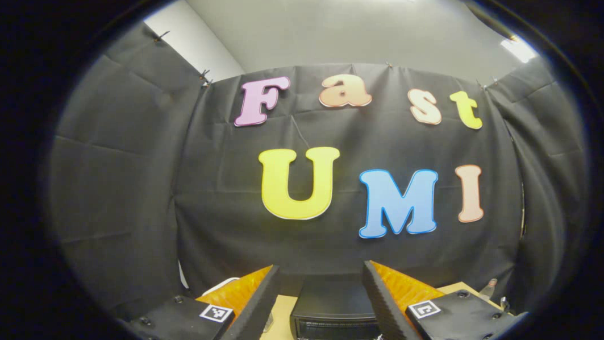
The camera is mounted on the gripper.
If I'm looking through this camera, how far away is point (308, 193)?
770 mm
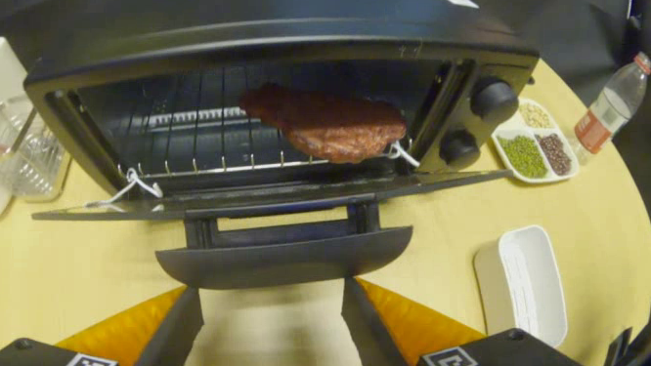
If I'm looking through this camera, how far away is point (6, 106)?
224 mm
